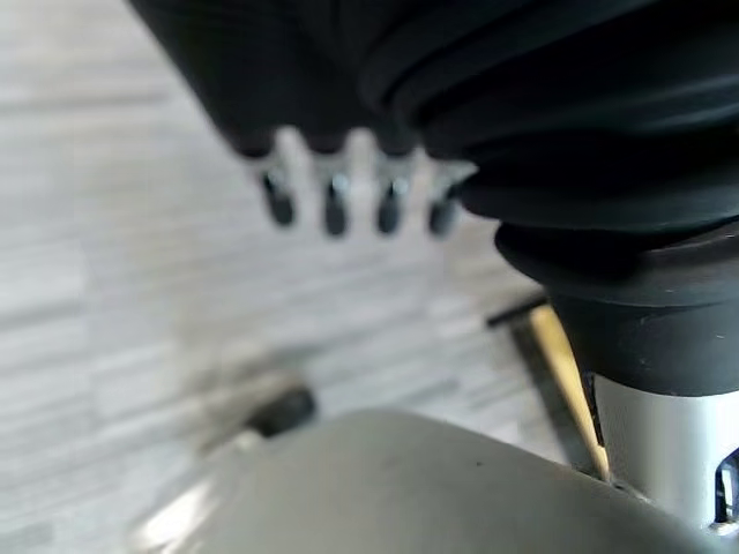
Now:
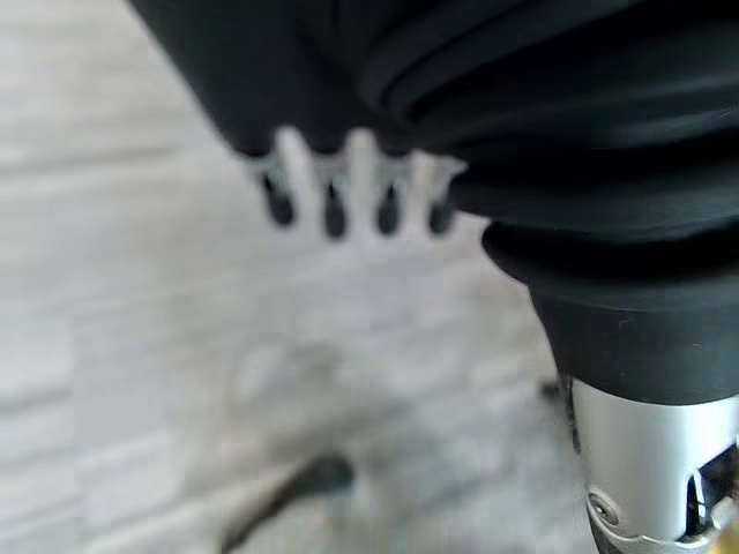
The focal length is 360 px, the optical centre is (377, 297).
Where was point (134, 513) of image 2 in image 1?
[141, 406]
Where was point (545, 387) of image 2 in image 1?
[489, 320]
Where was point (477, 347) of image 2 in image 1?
[434, 288]
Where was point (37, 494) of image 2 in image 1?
[53, 389]
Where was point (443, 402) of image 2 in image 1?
[403, 330]
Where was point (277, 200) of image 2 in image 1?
on the gripper
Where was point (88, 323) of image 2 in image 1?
[91, 250]
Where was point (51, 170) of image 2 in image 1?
[47, 110]
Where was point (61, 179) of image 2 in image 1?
[58, 119]
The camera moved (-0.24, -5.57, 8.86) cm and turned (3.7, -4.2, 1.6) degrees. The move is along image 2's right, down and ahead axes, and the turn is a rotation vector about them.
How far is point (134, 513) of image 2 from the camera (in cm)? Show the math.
Same point in image 1: (141, 406)
Lens distortion: small
With the camera's turn undone = (141, 406) rotated by (-3.7, 4.2, -1.6) degrees = (176, 433)
Disparity in y = 433 − 513 = -80 px
Pixels from centre = 433 − 297 = 136 px
Depth = (focal length × move down − pixels from centre × move ahead) ÷ disparity = (360 × (-5.57) − 136 × 8.86) ÷ (-80) = (-2005.2 − 1204.96) ÷ (-80) = -3210.16 ÷ (-80) = 40.1 cm
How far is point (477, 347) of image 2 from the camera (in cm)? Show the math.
Same point in image 1: (434, 288)
Lens distortion: small
With the camera's turn undone = (434, 288) rotated by (-3.7, 4.2, -1.6) degrees = (461, 309)
Disparity in y = 309 − 347 = -38 px
Pixels from centre = 309 − 297 = 12 px
Depth = (focal length × move down − pixels from centre × move ahead) ÷ disparity = (360 × (-5.57) − 12 × 8.86) ÷ (-38) = (-2005.2 − 106.32) ÷ (-38) = -2111.52 ÷ (-38) = 55.6 cm
